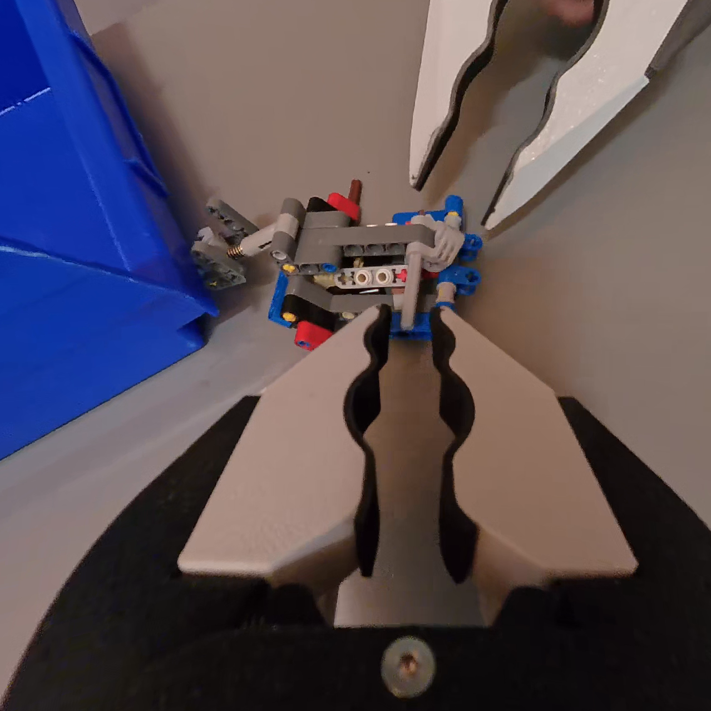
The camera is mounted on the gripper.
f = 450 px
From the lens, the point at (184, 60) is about 26.1 cm away.
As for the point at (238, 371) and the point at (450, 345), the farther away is the point at (238, 371).
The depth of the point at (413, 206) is 20.4 cm.
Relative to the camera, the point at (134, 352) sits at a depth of 18.2 cm.
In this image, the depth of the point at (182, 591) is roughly 6.5 cm.
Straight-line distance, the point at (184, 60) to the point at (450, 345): 24.6 cm.
